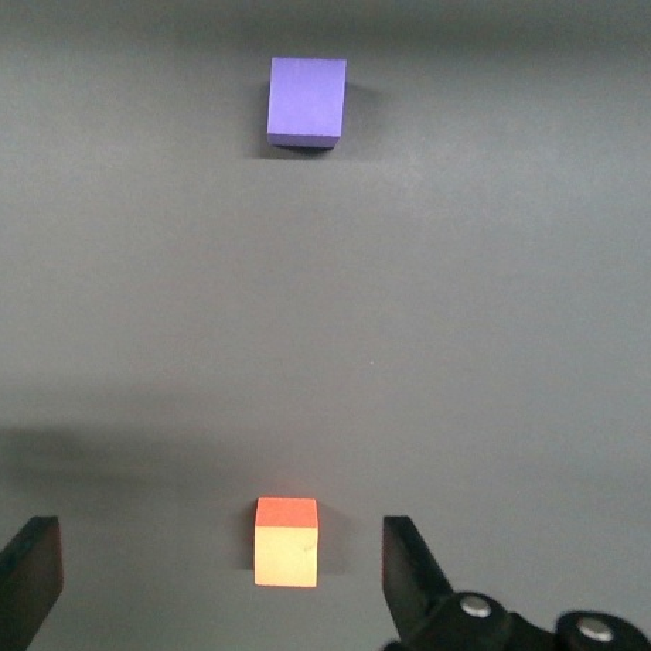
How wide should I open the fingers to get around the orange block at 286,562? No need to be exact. Side to side, the width of the orange block at 286,562 is about 60 mm.
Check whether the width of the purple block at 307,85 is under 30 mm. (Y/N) N
